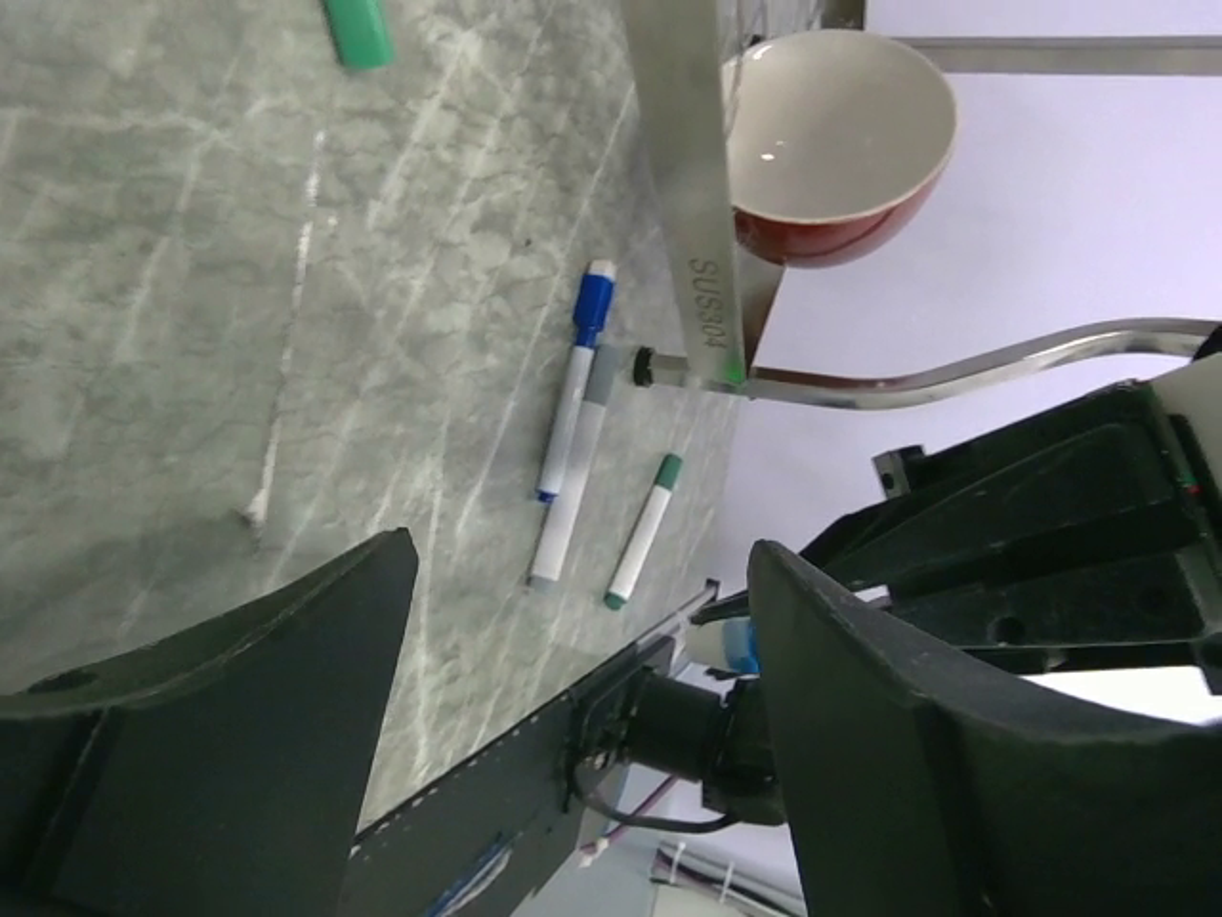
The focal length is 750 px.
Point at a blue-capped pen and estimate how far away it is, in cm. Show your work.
Position in the image: (596, 291)
Endpoints: (539, 500), (604, 260)
Apparent span = √((604 - 539)² + (500 - 260)²) = 249 px
Physical span ≈ 11.1 cm
Distance = focal length × physical span / apparent span = 750 × 11.1 / 249 = 33.4 cm
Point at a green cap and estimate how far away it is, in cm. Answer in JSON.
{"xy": [350, 33], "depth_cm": 17.5}
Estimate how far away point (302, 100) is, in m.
0.173
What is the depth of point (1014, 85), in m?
0.701
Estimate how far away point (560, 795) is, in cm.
44.2
